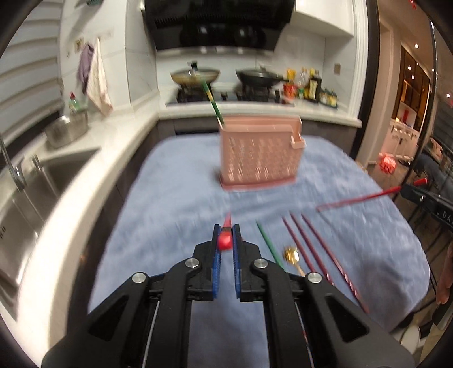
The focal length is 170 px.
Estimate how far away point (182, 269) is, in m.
0.068
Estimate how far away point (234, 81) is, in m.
1.229
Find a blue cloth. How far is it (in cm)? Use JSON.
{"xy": [177, 199], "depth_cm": 35.5}
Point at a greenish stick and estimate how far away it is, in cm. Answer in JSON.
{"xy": [269, 244], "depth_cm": 26.8}
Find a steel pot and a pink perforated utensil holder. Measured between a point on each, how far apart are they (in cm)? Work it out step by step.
Steel pot: at (191, 77), depth ≈ 84.9 cm
Pink perforated utensil holder: at (262, 150), depth ≈ 32.9 cm
Gap across the image ≈ 60.6 cm
Depth gap = 84.9 − 32.9 = 52.0 cm
Straight-line distance = √(gap across the image² + depth gap²) = √(60.6² + 52.0²) = 79.9 cm
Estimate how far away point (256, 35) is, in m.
0.890
